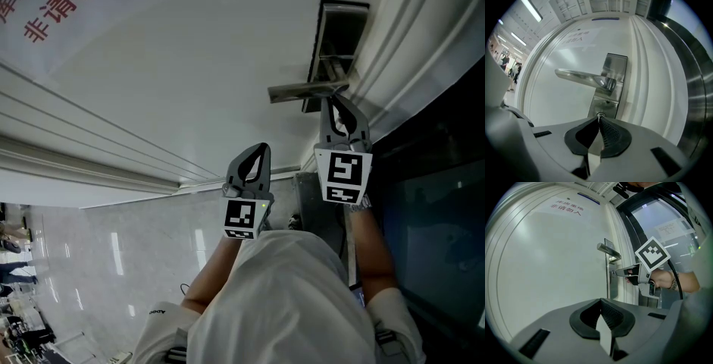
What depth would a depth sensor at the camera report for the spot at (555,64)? About 21 cm
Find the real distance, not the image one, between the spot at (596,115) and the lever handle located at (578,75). About 10 cm
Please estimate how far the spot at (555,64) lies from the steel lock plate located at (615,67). About 29 cm
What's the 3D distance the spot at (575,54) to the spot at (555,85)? About 16 cm
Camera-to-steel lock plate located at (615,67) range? About 15 cm
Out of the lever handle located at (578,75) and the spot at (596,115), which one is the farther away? The spot at (596,115)
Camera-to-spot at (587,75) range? About 9 cm
